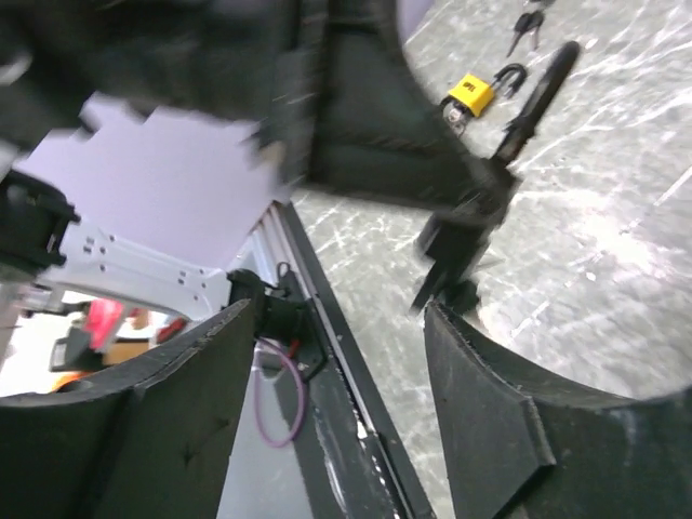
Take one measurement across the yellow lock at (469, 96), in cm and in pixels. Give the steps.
True size ≈ 3.6 cm
Edge pixels: (463, 105), (481, 81)
Apparent size = sqrt((481 - 463)^2 + (105 - 81)^2) = 30 px
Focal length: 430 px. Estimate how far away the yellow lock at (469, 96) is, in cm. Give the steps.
Distance = focal length * true size / apparent size = 430 * 3.6 / 30 = 51.6 cm
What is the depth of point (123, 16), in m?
0.176
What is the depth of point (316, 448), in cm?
54.0
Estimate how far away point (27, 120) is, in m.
0.202
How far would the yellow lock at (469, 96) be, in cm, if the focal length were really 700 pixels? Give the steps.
Distance = focal length * true size / apparent size = 700 * 3.6 / 30 = 84.0 cm
